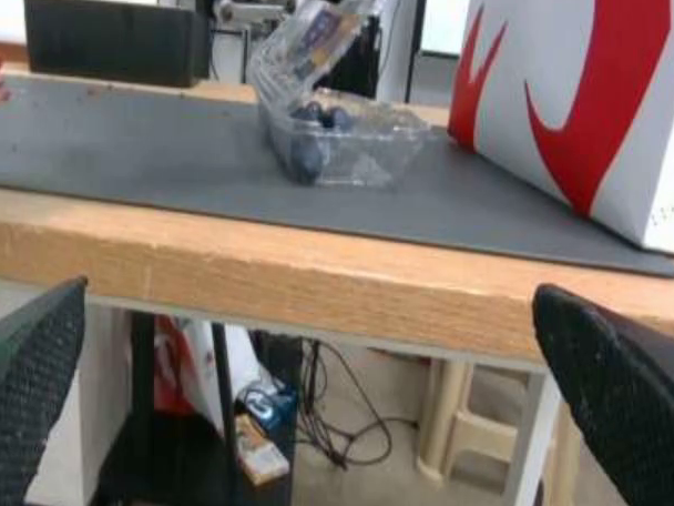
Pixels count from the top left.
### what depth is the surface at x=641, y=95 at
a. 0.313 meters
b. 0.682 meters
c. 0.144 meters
a.

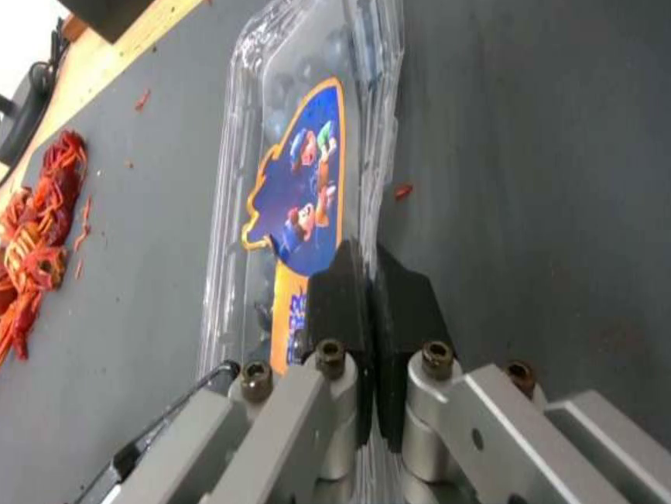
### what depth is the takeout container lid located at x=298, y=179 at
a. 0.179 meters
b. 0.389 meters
a.

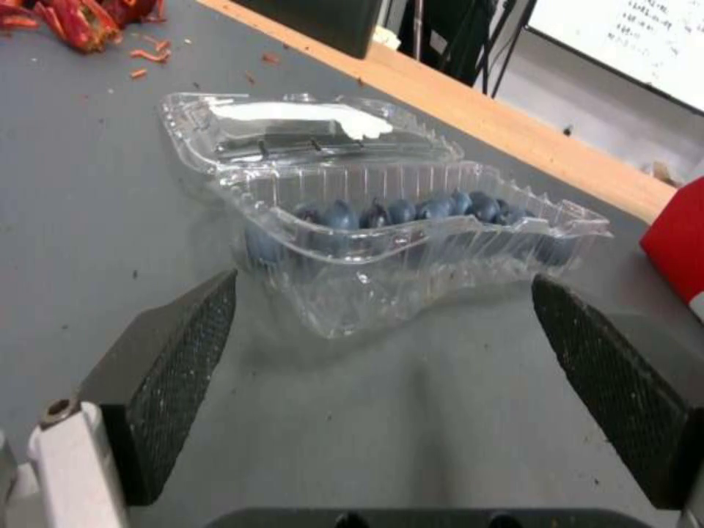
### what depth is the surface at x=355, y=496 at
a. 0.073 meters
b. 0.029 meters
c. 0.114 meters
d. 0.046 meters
c.

